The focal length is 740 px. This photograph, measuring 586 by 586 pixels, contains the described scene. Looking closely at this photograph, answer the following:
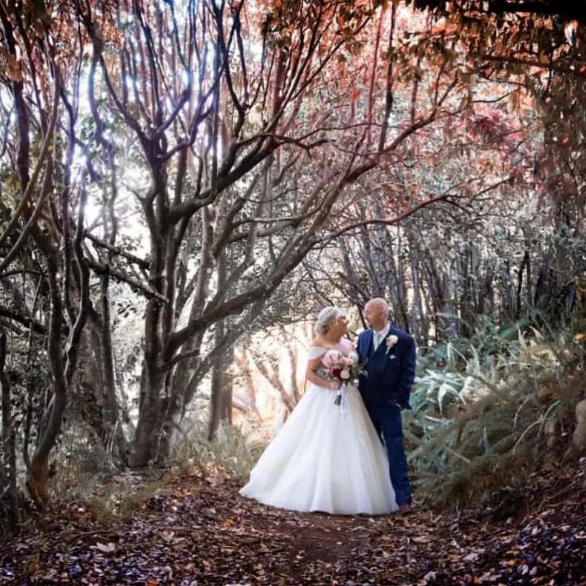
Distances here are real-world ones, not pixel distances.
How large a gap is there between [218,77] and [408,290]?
5.81m

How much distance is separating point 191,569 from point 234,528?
1.22 meters

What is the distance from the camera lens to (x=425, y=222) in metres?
8.70

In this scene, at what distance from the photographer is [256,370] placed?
20438mm

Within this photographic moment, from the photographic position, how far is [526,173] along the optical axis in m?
9.19

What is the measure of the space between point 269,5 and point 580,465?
4484 mm

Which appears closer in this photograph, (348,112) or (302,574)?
(302,574)

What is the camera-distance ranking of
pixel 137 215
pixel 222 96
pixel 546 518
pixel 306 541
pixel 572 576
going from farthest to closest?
pixel 137 215 > pixel 222 96 > pixel 306 541 > pixel 546 518 > pixel 572 576

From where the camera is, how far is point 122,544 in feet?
14.2

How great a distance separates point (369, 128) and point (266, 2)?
1425 millimetres

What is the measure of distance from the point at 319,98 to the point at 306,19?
2313 mm

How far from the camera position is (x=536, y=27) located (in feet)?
14.6

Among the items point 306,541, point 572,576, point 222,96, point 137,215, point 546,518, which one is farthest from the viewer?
point 137,215

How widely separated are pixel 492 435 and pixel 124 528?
3.34 meters

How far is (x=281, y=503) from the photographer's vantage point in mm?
6520

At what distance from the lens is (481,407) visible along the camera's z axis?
684cm

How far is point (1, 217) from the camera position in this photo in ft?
20.2

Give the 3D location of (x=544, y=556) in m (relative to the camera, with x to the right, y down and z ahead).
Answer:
(1.19, 1.25, 3.52)

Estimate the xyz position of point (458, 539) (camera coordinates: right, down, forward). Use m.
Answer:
(1.07, 1.58, 4.78)

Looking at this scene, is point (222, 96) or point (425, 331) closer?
point (222, 96)

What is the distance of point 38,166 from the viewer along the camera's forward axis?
396 centimetres

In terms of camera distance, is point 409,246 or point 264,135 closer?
point 264,135

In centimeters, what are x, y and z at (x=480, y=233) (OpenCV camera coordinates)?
(213, -67, 844)
